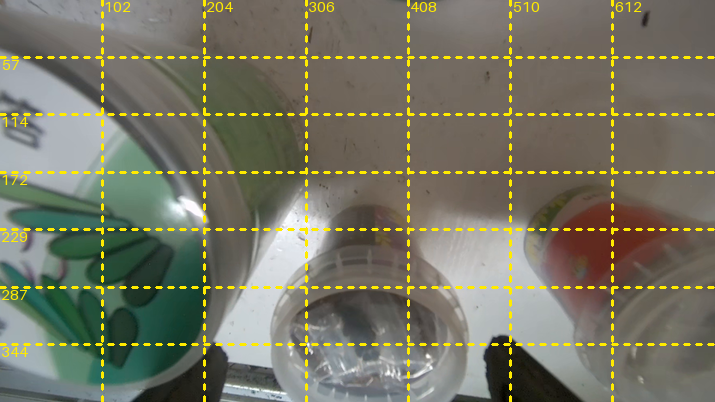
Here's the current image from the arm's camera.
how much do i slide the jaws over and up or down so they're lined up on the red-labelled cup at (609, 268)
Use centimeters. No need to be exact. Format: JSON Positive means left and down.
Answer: {"left_cm": -9, "down_cm": -3}
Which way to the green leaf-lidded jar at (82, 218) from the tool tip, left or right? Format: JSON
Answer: {"result": "left"}
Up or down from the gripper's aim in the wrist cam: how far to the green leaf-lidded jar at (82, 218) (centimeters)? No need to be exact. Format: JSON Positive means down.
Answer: {"down_cm": -6}
